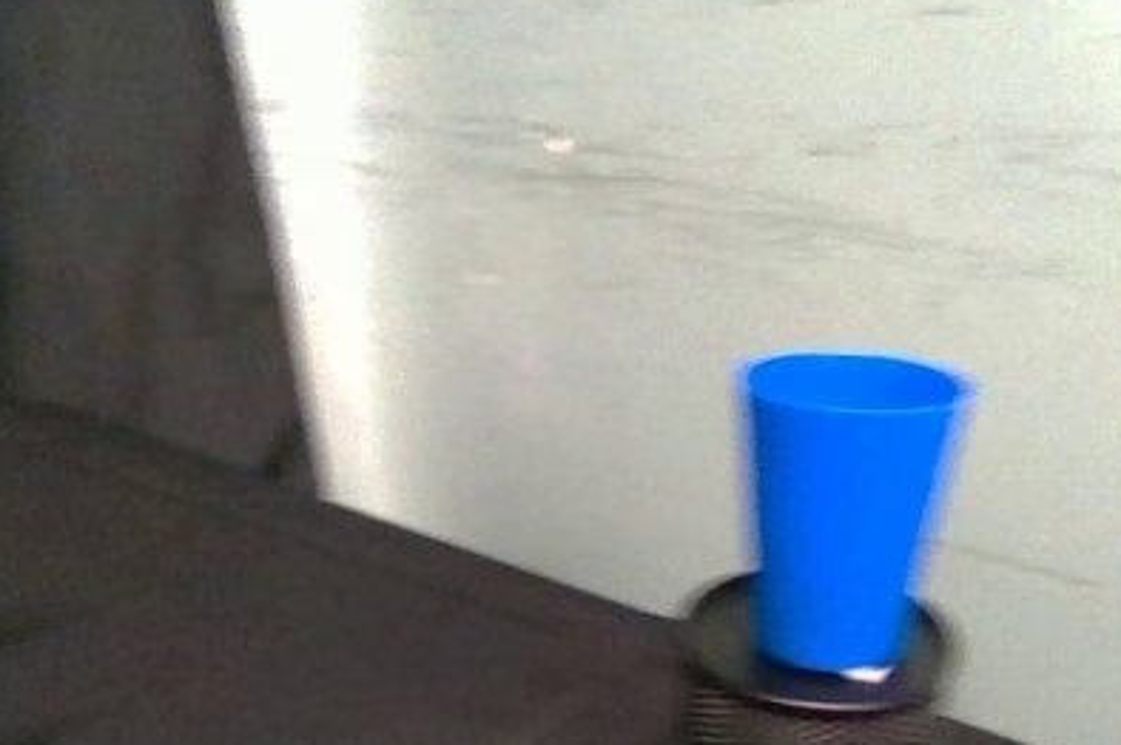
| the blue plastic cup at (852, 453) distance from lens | 290 millimeters |
